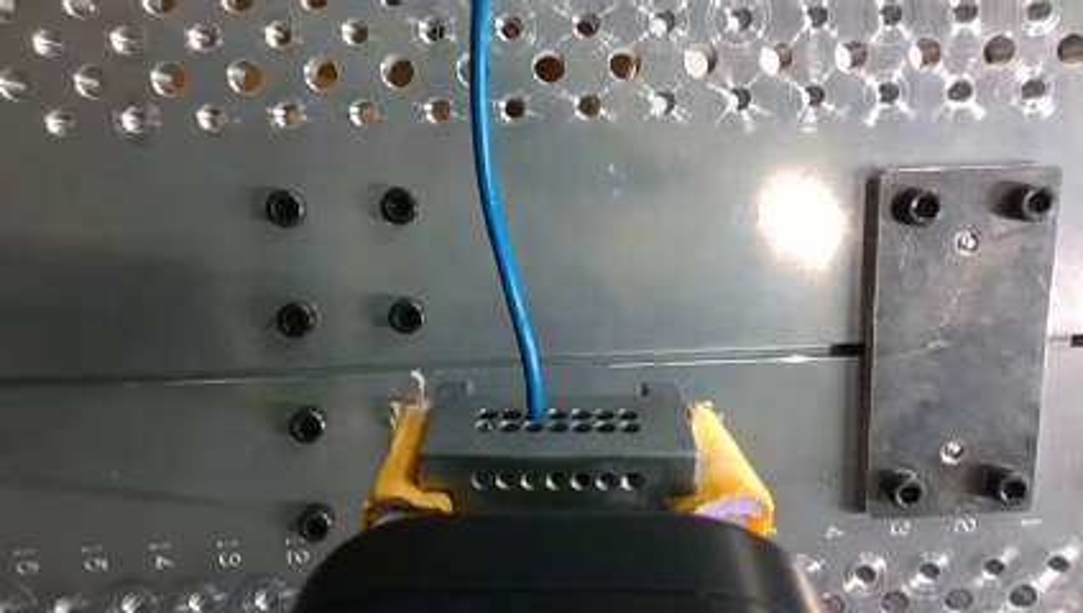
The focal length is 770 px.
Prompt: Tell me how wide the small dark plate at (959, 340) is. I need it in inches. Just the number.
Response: 2.0

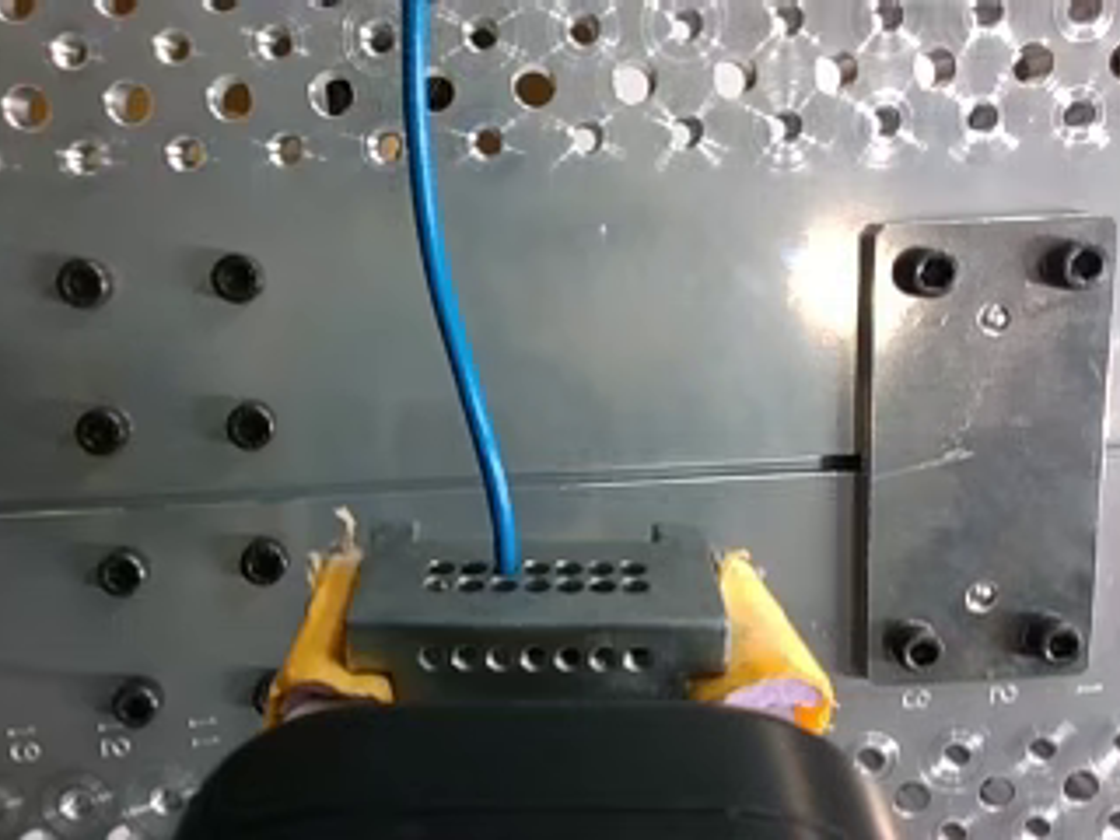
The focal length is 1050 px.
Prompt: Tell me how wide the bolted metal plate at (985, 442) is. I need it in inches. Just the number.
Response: 2.0

